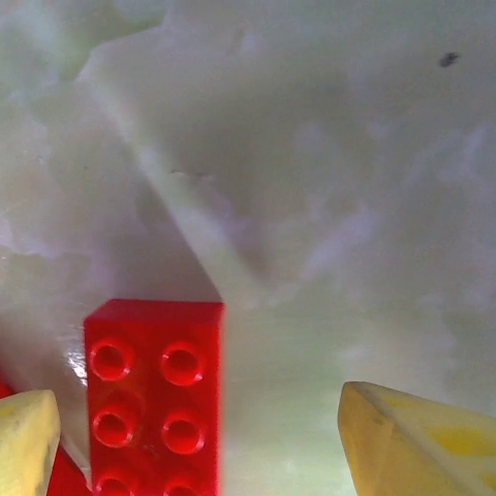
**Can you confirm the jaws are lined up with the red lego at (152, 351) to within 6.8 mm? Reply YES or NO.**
NO

